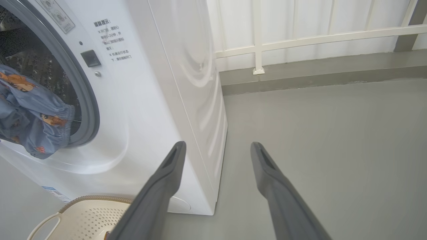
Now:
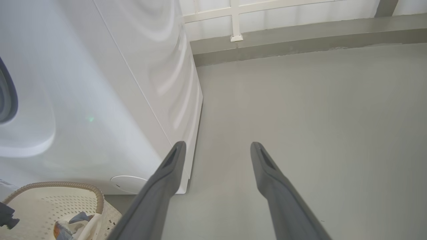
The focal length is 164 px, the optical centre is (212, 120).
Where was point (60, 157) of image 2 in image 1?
[117, 176]
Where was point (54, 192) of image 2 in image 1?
[102, 204]
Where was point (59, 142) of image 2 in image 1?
[121, 164]
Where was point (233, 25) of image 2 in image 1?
[255, 60]
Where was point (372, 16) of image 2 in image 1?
[391, 51]
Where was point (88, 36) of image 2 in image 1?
[168, 96]
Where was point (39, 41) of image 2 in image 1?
[136, 99]
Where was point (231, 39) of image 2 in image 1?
[254, 72]
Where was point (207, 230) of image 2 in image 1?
out of view
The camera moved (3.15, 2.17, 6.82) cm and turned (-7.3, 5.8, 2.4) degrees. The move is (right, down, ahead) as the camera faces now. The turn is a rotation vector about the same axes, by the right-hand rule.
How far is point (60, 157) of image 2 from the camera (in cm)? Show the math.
In image 1: (117, 176)
Lens distortion: too large to triangulate
Estimated depth ≈ 29.4 cm
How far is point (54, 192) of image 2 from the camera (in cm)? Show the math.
In image 1: (102, 204)
Lens distortion: too large to triangulate
Estimated depth ≈ 36.1 cm
